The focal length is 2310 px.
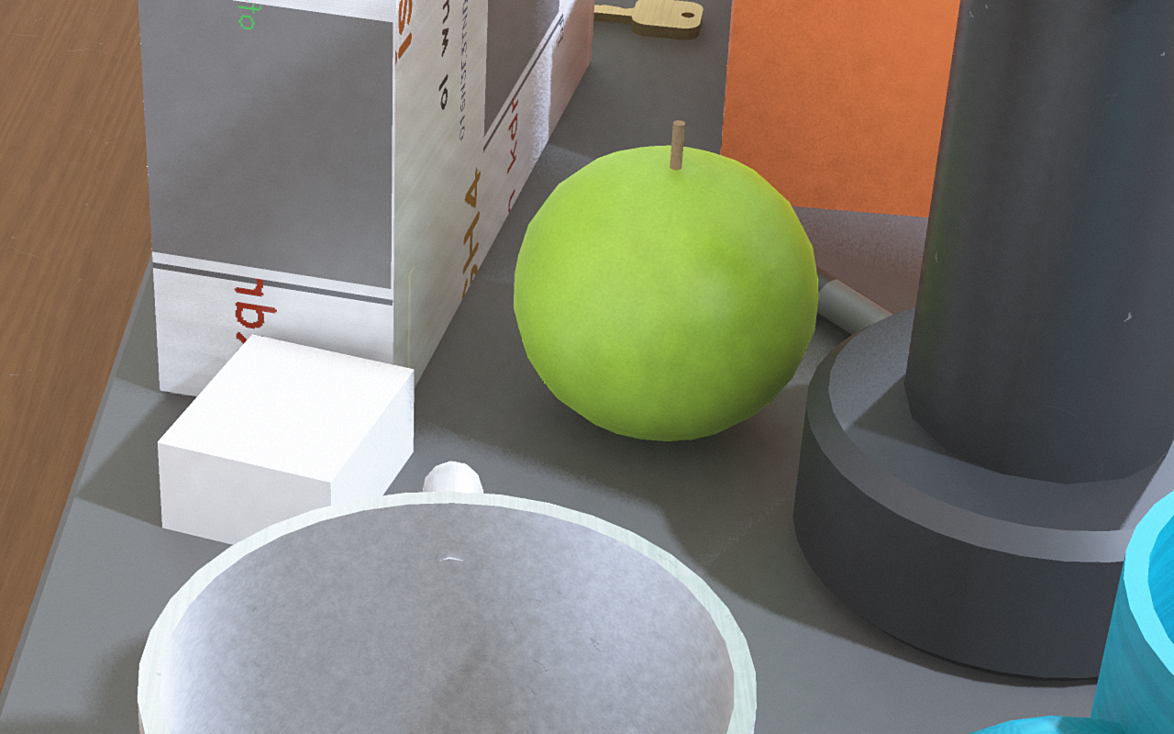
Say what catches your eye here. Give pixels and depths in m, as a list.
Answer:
- key (657, 18): 0.685 m

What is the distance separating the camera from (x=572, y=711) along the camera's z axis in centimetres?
36.3

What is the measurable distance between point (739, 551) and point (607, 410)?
0.133 ft

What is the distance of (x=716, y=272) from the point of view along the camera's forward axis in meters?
0.46

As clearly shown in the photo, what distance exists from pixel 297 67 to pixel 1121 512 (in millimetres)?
181

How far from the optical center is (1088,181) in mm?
400

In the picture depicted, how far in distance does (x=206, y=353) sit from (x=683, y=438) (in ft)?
0.34

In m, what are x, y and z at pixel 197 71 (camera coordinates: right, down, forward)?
(-0.078, -0.059, 0.463)

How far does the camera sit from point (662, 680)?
34.6 centimetres

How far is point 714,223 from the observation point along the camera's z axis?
46.8 centimetres

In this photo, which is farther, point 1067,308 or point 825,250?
point 825,250

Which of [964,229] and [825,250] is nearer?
[964,229]

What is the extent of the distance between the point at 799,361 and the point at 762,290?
2.5 cm

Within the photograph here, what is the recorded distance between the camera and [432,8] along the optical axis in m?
0.47

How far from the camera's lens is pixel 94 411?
1693 mm

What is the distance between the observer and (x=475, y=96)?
1.725ft

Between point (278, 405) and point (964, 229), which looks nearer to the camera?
point (964, 229)

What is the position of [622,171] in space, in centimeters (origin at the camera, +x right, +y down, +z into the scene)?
(0.7, -4.1, 47.9)
